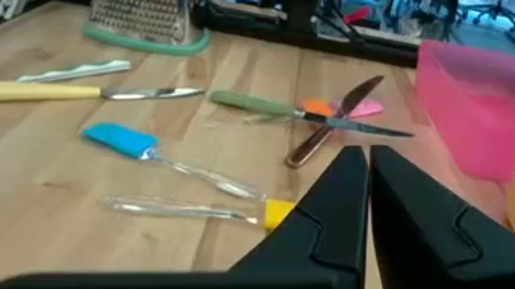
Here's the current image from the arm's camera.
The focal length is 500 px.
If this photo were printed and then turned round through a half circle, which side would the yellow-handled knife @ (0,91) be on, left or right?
right

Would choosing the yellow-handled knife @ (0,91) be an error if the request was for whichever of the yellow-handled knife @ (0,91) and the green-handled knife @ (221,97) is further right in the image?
yes

